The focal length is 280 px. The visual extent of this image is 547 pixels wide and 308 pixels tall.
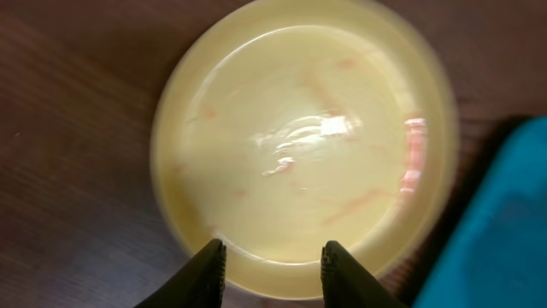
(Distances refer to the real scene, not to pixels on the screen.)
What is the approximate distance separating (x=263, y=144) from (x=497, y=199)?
20.1 cm

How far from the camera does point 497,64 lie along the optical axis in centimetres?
21.6

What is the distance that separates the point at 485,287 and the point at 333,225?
15.9 centimetres

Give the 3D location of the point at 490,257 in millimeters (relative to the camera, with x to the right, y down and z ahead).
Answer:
(181, 87, 231)

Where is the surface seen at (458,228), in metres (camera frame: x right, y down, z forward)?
(0.148, 0.059, 0.222)

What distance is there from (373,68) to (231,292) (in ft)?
0.585

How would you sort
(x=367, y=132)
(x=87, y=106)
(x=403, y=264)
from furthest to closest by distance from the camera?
(x=403, y=264) → (x=367, y=132) → (x=87, y=106)

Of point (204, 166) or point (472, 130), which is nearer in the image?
point (204, 166)

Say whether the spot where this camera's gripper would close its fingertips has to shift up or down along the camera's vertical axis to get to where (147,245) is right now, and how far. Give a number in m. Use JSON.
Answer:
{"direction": "down", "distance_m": 0.023}

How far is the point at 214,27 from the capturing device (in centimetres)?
15.5

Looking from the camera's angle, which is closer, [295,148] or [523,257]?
[295,148]

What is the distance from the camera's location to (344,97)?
0.181 metres

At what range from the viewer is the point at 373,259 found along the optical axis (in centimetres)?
19.2

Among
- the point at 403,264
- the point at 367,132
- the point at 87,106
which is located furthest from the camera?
the point at 403,264

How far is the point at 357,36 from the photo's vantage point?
17.6 cm

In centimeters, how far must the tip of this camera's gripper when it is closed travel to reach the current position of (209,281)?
2.7

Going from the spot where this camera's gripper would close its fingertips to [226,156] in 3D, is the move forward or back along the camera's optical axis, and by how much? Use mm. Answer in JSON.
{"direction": "forward", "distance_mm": 76}

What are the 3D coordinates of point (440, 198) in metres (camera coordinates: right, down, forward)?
(0.131, 0.035, 0.218)

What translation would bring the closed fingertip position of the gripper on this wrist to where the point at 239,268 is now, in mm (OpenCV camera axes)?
(-21, 38, 79)

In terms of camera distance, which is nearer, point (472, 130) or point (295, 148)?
point (295, 148)

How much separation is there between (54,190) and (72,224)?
23mm

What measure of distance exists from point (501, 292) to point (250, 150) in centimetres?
25.3

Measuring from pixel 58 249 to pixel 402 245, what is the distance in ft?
0.724

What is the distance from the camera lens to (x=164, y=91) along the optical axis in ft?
0.544

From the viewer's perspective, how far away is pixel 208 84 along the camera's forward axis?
0.163 m

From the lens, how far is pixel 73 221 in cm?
16.4

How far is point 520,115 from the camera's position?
0.742 feet
